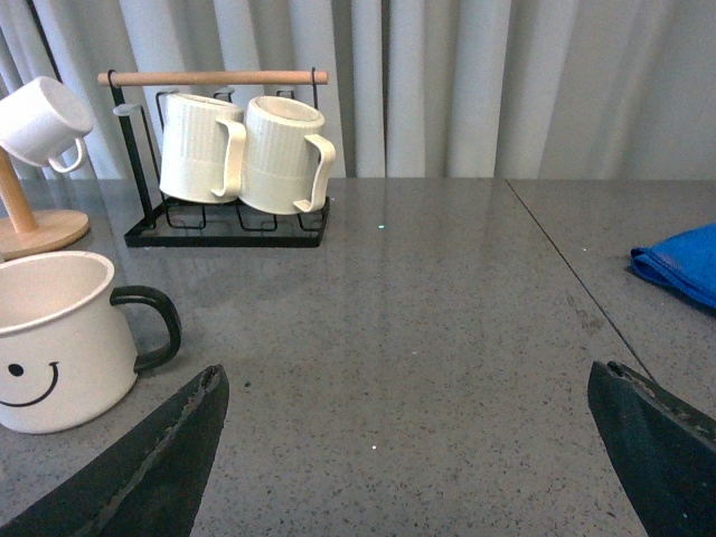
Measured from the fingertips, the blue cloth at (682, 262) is 44 cm away.
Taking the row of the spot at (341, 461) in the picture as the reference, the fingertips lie above it.
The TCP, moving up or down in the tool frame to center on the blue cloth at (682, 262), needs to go 13 cm down.
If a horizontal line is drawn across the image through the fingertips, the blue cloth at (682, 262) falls above it.
